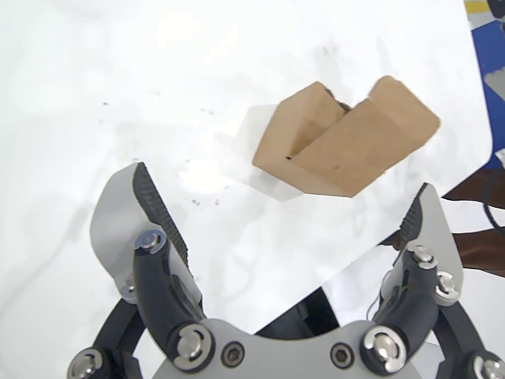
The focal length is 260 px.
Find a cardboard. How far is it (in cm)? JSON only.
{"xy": [320, 148], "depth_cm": 20.5}
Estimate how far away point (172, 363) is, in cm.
5.6
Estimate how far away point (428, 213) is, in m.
0.10
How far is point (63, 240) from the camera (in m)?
0.20
